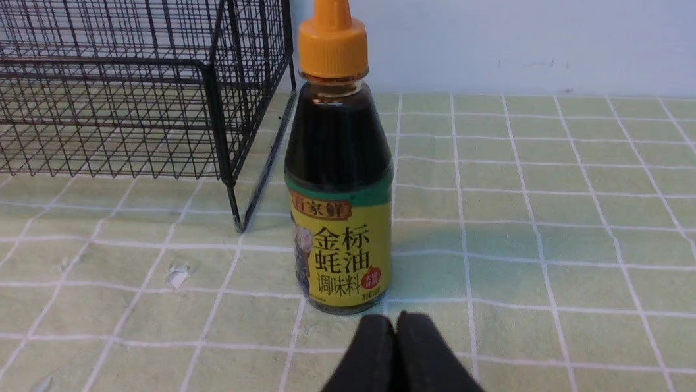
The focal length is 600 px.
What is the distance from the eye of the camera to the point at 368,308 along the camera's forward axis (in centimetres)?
34.3

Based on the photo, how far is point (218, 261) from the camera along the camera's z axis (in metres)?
0.385

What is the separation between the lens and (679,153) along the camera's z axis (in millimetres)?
478

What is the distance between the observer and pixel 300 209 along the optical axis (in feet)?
1.005

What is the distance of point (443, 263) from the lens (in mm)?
376

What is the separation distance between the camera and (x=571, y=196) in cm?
43.4

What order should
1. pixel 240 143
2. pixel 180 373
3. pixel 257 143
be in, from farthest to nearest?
pixel 257 143 → pixel 240 143 → pixel 180 373

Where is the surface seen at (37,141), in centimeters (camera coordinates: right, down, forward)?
(-26.1, -4.5, 52.0)

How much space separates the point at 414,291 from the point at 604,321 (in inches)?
4.27

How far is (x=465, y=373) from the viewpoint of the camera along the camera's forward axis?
0.294ft

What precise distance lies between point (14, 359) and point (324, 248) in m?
0.174

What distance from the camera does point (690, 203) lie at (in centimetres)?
42.0

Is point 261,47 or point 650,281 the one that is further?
point 261,47

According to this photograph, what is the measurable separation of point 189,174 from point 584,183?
302 millimetres

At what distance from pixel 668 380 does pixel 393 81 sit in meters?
0.373

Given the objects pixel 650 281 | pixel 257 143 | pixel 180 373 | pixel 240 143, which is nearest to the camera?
pixel 180 373

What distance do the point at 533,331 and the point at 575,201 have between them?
0.138 m

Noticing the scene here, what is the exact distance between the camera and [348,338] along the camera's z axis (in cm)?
32.8

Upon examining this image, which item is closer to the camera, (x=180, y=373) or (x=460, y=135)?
(x=180, y=373)

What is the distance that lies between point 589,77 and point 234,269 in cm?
38.8

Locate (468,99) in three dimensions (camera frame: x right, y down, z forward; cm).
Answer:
(11.5, -9.3, 56.8)

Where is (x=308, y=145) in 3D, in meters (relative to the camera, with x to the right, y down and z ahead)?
(-0.019, -0.024, 0.288)

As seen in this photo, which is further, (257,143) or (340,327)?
(257,143)
